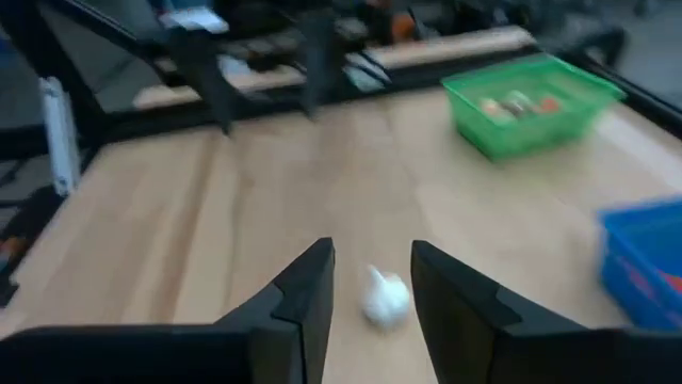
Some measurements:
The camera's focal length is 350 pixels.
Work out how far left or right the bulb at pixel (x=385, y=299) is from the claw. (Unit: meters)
Right 0.021 m
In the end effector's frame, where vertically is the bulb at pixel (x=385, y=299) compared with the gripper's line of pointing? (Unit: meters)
Down 0.106 m
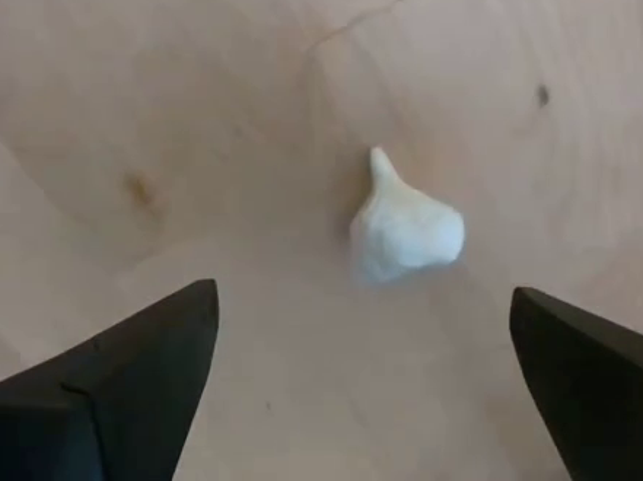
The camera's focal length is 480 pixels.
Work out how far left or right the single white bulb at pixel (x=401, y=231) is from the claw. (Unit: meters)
Right 0.010 m
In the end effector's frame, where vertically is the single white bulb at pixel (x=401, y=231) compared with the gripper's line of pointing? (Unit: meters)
Up 0.008 m
